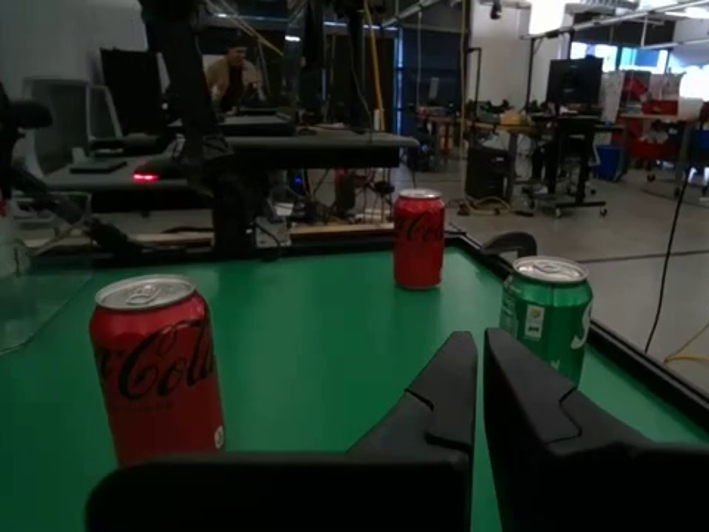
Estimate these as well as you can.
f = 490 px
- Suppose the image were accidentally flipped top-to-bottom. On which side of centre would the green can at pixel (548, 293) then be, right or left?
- Right.
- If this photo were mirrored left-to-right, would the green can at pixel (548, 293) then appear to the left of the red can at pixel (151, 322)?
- Yes.
